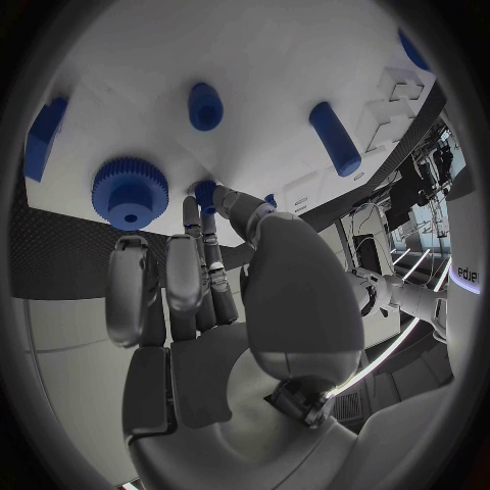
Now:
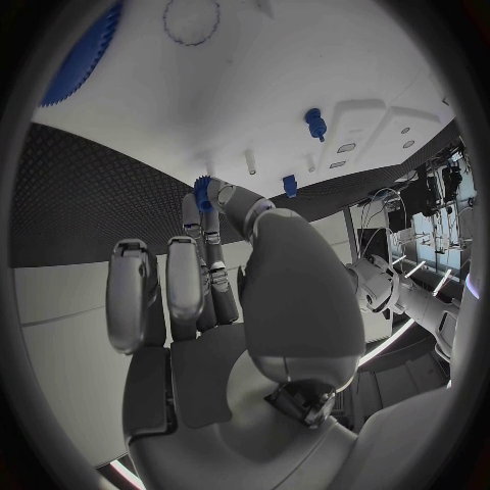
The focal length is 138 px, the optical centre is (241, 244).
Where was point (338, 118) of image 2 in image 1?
[285, 193]
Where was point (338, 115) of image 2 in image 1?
[285, 191]
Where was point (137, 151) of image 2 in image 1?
[169, 233]
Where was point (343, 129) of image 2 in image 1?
[292, 195]
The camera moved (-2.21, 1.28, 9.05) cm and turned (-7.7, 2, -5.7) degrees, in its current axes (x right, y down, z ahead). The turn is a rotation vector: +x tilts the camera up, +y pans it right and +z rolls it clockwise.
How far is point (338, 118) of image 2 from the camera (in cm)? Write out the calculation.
Match in image 1: (285, 193)
Lens distortion: too large to triangulate
Estimated depth ≈ 8.2 cm
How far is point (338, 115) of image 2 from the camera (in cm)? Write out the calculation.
Match in image 1: (285, 191)
Lens distortion: too large to triangulate
Estimated depth ≈ 8.0 cm
